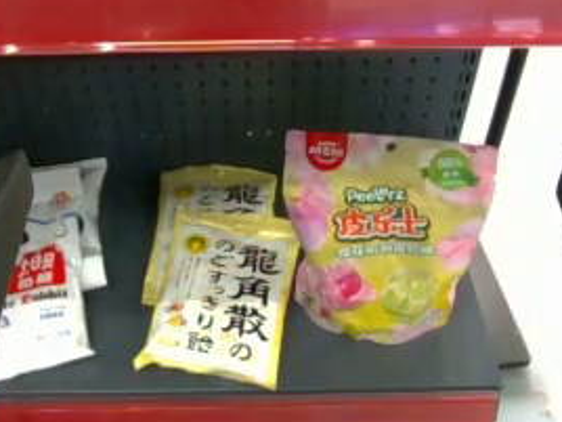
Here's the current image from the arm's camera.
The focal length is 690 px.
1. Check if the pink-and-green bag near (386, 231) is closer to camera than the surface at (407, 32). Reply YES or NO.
NO
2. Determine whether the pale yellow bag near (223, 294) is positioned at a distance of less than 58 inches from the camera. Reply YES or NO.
YES
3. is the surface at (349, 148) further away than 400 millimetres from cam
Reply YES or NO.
YES
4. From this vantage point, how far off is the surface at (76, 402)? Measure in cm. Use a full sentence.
The distance between the lens and the surface at (76, 402) is 62.6 centimetres.
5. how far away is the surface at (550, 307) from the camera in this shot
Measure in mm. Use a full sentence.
The surface at (550, 307) is at a depth of 1464 millimetres.
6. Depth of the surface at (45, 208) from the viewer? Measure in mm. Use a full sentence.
The surface at (45, 208) sits 721 millimetres from the camera.
